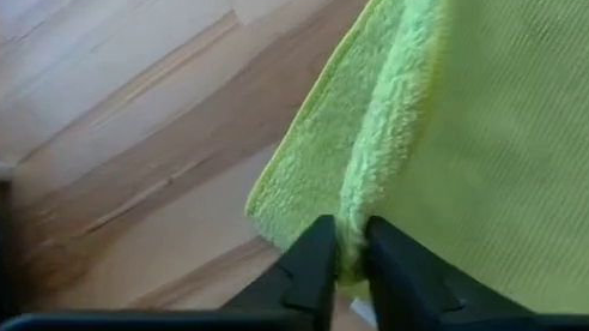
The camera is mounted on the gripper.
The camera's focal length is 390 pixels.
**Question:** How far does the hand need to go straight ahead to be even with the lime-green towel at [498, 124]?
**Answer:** 0.042 m

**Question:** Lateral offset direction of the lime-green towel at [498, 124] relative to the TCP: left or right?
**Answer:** right

